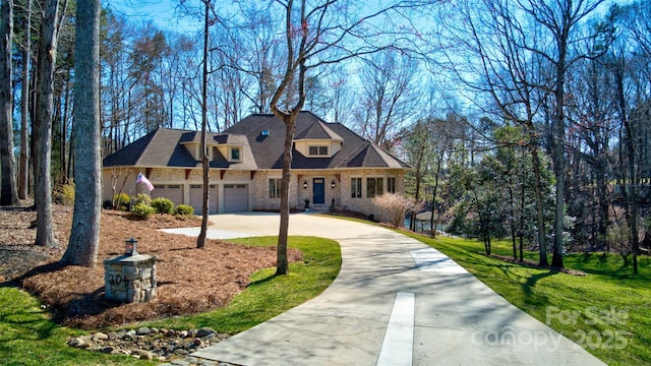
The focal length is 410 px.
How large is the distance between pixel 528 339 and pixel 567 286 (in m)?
5.78

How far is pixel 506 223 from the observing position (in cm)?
1712

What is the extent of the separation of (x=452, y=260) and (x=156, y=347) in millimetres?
7693

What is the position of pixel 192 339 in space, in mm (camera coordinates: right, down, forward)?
(-1633, 1921, 5043)

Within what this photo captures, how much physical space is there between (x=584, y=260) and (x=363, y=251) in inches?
461

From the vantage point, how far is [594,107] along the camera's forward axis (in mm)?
18656

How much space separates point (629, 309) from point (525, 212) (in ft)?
28.6

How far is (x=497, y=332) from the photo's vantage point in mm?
5141

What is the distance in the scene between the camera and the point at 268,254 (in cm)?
1117

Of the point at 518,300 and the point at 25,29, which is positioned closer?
the point at 518,300

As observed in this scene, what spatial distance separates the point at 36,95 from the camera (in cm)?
2139

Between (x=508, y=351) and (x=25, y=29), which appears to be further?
(x=25, y=29)

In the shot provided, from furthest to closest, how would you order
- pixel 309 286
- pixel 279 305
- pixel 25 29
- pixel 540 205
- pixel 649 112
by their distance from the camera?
pixel 649 112 > pixel 25 29 > pixel 540 205 > pixel 309 286 > pixel 279 305

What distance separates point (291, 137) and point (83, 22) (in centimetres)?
432

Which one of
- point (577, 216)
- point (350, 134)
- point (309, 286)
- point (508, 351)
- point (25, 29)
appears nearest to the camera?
point (508, 351)

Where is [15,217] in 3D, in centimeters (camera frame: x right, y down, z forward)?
(-876, 96, 1159)

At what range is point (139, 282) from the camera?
6.14m

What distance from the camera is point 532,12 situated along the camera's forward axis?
1288cm

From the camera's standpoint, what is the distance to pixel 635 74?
20078 millimetres

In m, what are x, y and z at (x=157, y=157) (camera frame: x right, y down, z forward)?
(-8.91, -1.37, 21.70)

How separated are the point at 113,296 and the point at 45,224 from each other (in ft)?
12.7

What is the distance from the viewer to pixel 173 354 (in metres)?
4.55

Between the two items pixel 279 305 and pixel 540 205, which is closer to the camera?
pixel 279 305
